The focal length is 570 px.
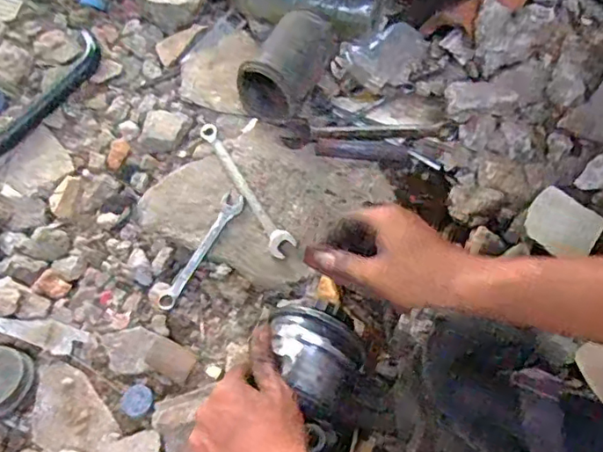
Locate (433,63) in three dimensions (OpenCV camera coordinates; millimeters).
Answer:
(161, -198, 697)

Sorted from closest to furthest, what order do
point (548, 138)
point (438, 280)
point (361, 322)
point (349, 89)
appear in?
1. point (438, 280)
2. point (361, 322)
3. point (548, 138)
4. point (349, 89)

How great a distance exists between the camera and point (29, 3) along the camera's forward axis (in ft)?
2.50

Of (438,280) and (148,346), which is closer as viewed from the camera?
(438,280)

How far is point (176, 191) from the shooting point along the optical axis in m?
0.64

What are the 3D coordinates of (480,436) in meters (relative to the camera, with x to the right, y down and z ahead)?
(0.149, 0.175, 0.475)

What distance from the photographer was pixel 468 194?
595 millimetres

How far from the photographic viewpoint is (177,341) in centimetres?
58.5

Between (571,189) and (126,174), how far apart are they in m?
0.50

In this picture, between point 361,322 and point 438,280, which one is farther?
point 361,322

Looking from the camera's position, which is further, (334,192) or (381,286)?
(334,192)

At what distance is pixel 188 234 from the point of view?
2.047ft

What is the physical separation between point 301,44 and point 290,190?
0.16m

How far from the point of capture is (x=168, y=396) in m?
0.55

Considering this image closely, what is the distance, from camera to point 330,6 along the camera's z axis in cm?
66.6

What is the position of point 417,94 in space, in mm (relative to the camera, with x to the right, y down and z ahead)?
(138, -157, 685)

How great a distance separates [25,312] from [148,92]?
0.966 ft

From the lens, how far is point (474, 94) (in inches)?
25.16

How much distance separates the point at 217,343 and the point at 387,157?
0.890 feet

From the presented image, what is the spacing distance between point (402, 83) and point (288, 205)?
213 mm

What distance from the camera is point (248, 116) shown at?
2.208 ft

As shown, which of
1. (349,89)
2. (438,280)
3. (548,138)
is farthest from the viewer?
(349,89)

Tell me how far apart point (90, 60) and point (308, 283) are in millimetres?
407
